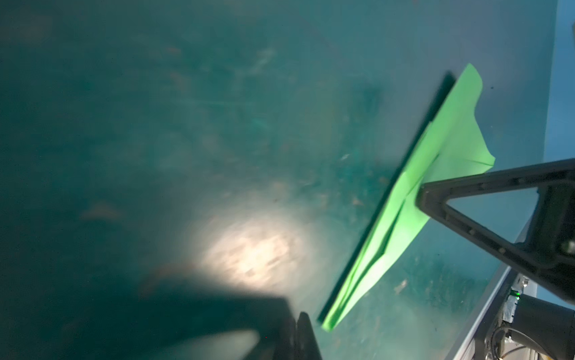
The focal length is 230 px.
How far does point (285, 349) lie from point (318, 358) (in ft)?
0.034

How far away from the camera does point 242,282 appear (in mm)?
83

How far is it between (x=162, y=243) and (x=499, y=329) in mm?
409

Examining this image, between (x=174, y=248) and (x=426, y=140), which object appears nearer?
(x=174, y=248)

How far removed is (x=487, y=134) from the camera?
0.207m

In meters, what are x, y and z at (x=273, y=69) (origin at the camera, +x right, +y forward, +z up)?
(-0.005, 0.082, 0.037)

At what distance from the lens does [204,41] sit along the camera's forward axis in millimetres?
69

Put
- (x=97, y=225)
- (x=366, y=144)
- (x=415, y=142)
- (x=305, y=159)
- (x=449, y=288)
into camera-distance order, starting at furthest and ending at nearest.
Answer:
(x=449, y=288) > (x=415, y=142) > (x=366, y=144) > (x=305, y=159) > (x=97, y=225)

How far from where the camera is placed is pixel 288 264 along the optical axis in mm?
94

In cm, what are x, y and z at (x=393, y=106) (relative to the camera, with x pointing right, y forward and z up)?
(5.9, 12.3, 3.8)

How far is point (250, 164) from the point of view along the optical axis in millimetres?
81

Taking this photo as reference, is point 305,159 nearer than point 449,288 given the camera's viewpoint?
Yes

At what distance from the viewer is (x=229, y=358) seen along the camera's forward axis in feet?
0.274

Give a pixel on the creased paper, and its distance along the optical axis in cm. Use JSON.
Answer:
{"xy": [430, 140], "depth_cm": 14.5}

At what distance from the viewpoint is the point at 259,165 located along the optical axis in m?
0.082

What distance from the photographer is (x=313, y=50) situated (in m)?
0.090

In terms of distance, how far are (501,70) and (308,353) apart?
28.7 centimetres

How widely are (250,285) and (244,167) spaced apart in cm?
4.1
